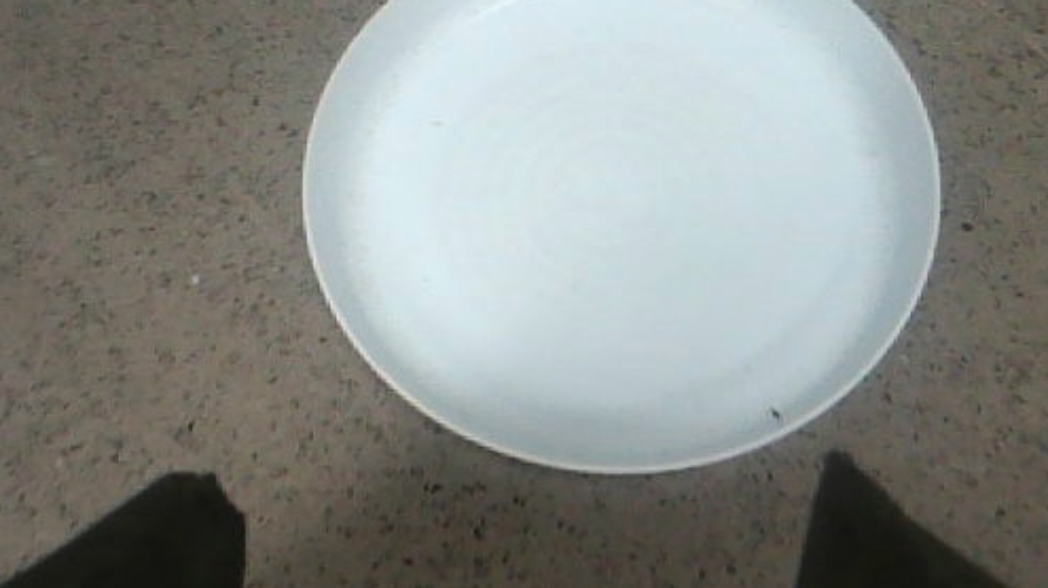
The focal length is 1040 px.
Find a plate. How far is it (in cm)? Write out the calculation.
Position in the image: (621, 163)
Edges: (303, 192), (938, 192)
Span in the image = 938 - 303 = 635 px
True span ≈ 18.3 cm
Distance from the camera = focal length × true span / span in the image = 1040 × 18.3 / 635 = 30.0 cm
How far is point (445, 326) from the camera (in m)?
0.304
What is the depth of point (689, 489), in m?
0.288
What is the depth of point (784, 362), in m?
0.294
